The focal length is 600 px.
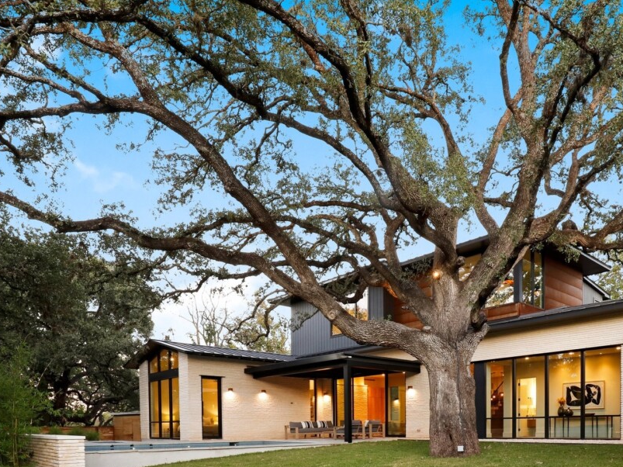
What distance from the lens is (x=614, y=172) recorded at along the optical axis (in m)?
11.6

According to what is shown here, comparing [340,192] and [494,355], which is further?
[494,355]

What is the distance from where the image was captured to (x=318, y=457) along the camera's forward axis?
12550mm

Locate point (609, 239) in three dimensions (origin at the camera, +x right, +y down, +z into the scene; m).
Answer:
(7.76, 0.15, 15.21)

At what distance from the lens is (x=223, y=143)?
12948mm

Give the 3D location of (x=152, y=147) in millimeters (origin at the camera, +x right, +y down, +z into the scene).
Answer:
(-3429, -1872, 13468)

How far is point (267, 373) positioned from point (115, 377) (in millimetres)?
8950

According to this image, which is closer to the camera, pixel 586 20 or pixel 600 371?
pixel 586 20

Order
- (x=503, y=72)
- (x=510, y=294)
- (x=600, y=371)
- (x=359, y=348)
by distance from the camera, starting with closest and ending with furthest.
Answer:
(x=503, y=72) → (x=600, y=371) → (x=510, y=294) → (x=359, y=348)

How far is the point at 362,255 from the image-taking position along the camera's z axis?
520 inches

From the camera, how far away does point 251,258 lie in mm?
11808

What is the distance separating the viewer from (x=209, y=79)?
12.2 metres

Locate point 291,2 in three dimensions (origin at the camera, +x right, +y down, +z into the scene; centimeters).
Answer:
(-35, -424, 1126)

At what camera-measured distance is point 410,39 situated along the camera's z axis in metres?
12.9

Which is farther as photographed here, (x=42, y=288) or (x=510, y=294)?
(x=510, y=294)

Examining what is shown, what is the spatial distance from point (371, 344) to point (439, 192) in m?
3.29

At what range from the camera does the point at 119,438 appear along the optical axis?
23.3 m

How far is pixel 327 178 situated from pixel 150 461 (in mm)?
7877

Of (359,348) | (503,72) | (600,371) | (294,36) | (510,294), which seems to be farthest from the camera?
(359,348)

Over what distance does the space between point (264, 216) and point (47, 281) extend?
5.83 meters

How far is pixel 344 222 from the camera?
13.0 meters

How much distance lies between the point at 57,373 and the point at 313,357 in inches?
454

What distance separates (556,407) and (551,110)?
31.7 feet
